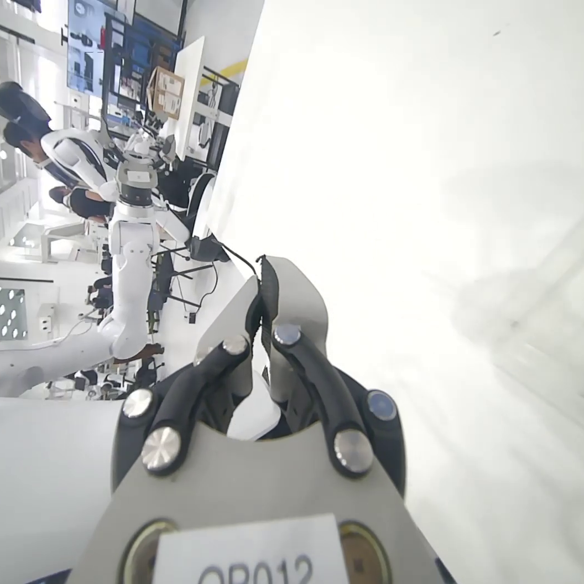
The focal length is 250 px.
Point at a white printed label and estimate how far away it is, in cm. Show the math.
Position in the image: (285, 550)
Edge pixels: (157, 549), (340, 549)
Size in the image = 340 - 157 = 183 px
Physical size: about 3.2 cm
Distance from the camera = focal length * physical size / size in the image = 250 * 3.2 / 183 = 4.4 cm
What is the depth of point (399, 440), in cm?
6.4
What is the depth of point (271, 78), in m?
0.485
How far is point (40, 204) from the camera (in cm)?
435.6
